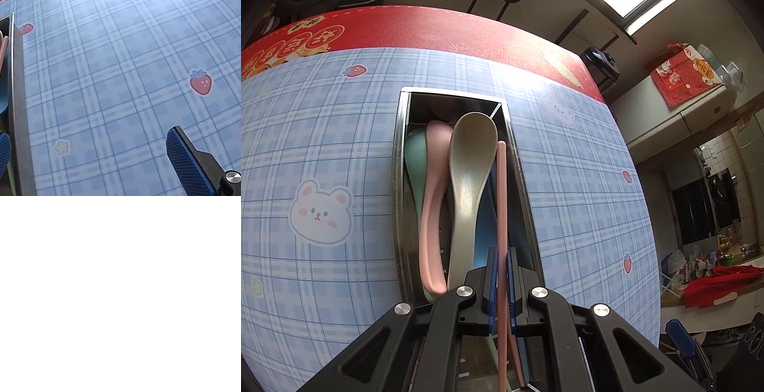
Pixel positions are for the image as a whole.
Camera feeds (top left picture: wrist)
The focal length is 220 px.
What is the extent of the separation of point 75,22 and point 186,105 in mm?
195

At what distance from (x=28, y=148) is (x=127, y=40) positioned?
0.174m

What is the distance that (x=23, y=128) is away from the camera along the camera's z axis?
0.226 metres

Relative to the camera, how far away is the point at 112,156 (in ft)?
0.696

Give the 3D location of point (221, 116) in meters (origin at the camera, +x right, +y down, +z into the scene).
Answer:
(0.101, 0.020, 0.207)

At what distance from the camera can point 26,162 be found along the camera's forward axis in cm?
20.2

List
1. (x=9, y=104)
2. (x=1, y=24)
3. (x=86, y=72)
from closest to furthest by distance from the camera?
(x=9, y=104), (x=86, y=72), (x=1, y=24)

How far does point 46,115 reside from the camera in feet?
0.806

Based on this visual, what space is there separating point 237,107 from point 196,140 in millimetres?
56

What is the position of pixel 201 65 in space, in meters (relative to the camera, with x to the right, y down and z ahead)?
(0.091, -0.034, 0.235)

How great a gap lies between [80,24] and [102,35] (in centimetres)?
4.4

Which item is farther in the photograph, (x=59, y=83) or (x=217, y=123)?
(x=59, y=83)

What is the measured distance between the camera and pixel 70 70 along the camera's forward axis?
10.52 inches

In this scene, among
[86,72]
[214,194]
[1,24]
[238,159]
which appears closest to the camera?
[214,194]

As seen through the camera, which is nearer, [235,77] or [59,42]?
[235,77]

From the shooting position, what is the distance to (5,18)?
284mm

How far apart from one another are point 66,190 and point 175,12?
0.823 ft

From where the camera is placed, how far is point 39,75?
0.274 metres

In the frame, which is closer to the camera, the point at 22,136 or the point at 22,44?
the point at 22,136

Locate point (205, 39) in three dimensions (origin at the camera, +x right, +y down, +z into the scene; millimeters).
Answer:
(103, -67, 249)

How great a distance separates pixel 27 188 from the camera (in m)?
0.184

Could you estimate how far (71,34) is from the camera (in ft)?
0.967

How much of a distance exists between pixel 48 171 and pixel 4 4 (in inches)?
13.70
